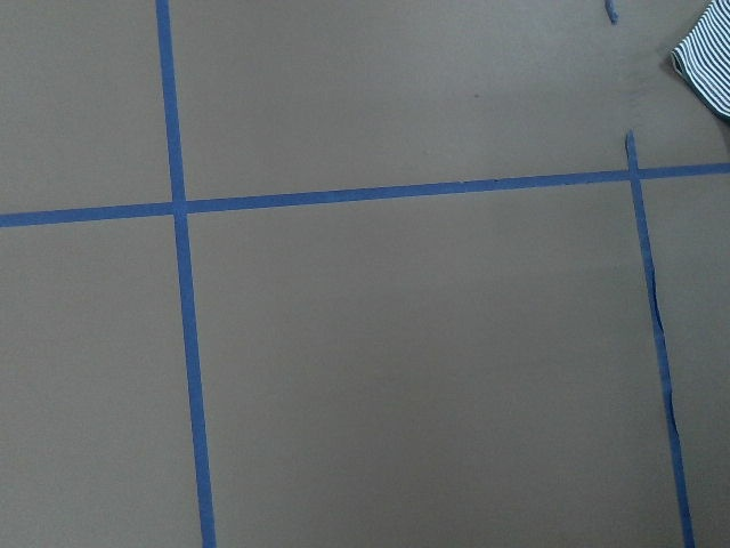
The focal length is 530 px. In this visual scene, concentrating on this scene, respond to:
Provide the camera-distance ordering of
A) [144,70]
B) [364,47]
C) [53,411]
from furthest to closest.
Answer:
[364,47] > [144,70] > [53,411]

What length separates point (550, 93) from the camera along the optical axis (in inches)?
18.95

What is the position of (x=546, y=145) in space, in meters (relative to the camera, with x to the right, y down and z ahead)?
(0.163, -0.118, 0.476)

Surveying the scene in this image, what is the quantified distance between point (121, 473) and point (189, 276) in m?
0.15

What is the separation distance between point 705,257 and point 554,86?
212 mm

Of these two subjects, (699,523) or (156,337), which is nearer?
(156,337)

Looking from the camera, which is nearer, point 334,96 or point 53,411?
point 53,411

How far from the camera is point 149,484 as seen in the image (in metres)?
0.40

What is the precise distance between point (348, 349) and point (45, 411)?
230 mm

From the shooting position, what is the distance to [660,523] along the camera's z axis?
0.46m

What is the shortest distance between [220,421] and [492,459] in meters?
0.22

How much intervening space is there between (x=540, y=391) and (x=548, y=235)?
135 millimetres

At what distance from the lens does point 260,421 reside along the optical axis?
0.42 metres

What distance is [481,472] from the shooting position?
441mm

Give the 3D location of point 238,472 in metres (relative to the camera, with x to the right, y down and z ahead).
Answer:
(-0.098, 0.151, 0.410)

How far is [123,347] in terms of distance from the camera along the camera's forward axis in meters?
0.40

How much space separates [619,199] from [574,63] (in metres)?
0.13

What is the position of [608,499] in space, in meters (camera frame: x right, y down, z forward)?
(0.210, 0.192, 0.457)

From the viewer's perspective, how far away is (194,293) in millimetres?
416

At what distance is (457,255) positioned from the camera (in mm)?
454

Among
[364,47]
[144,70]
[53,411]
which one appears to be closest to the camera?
[53,411]

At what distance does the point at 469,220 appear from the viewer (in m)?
0.46
